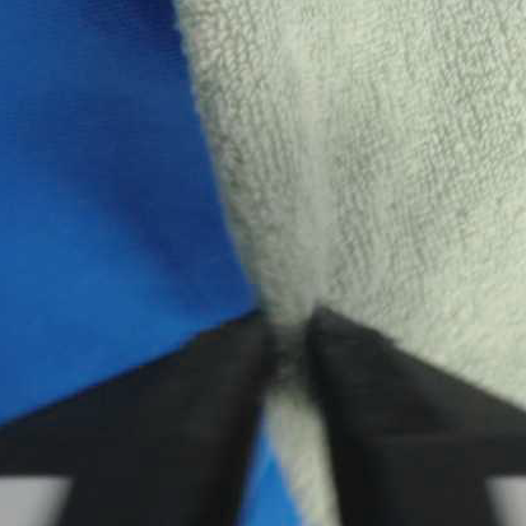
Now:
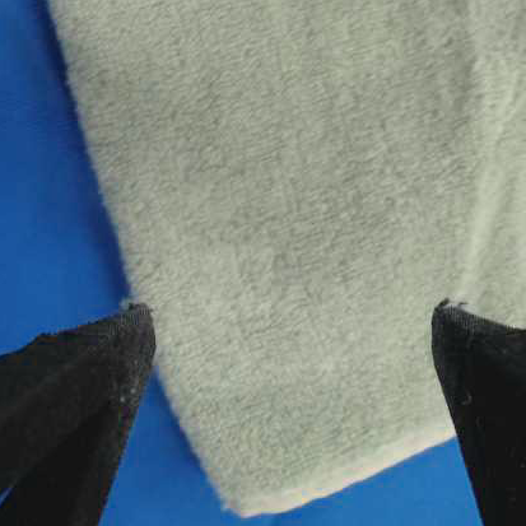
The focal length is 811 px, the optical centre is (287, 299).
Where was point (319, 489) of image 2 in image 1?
hidden
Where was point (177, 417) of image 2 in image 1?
hidden
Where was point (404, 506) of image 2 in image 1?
hidden
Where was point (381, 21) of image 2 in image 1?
out of view
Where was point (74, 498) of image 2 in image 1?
on the gripper
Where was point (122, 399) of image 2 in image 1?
on the gripper
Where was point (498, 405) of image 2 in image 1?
on the gripper
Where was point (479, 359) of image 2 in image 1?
on the gripper
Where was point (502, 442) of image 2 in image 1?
on the gripper
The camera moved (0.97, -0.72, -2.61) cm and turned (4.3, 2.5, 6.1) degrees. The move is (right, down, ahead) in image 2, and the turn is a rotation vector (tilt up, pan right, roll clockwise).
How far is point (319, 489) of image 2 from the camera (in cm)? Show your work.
In image 1: hidden, so can't triangulate
Depth by eye ≈ 24.5 cm
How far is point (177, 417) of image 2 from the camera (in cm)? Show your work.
In image 1: hidden, so can't triangulate
Depth by eye ≈ 23.8 cm
